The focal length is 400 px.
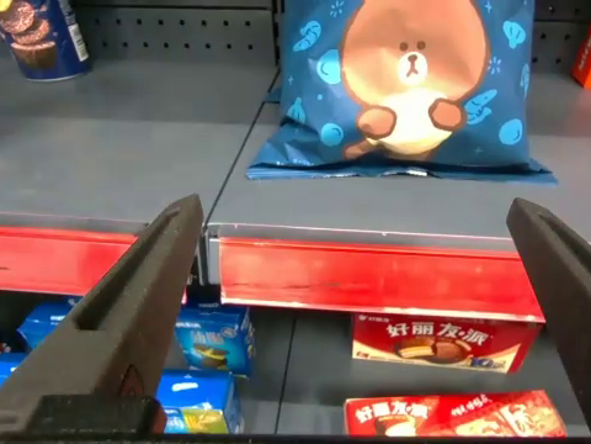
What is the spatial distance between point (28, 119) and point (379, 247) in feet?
1.14

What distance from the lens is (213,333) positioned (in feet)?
1.83

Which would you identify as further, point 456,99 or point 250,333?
point 250,333

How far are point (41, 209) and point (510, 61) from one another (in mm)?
315

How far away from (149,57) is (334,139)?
0.35m

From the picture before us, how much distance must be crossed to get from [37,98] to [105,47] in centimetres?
12.3

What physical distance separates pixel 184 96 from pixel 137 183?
149mm

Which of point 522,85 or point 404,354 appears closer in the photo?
point 522,85

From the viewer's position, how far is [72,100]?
413 mm

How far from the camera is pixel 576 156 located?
291 mm

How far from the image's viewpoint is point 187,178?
294 millimetres

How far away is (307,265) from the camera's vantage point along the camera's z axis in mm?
236

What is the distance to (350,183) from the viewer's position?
10.92 inches

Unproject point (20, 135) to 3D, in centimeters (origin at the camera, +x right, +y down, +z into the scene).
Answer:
(-23.5, -7.5, 36.3)

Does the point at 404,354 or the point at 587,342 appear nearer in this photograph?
the point at 587,342

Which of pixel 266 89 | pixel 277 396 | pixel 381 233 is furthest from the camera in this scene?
pixel 277 396

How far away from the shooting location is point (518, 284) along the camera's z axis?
0.709ft

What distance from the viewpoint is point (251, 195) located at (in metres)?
0.27

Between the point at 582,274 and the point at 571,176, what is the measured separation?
0.23 metres

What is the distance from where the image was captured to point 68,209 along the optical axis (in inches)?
10.87

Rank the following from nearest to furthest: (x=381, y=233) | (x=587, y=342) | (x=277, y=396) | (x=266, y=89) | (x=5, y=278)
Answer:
(x=587, y=342) < (x=381, y=233) < (x=5, y=278) < (x=266, y=89) < (x=277, y=396)

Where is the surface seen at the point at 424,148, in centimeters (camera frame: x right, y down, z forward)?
(8.4, -4.8, 25.5)

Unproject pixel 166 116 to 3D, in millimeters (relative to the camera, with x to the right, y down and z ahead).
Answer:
(-116, -96, 375)
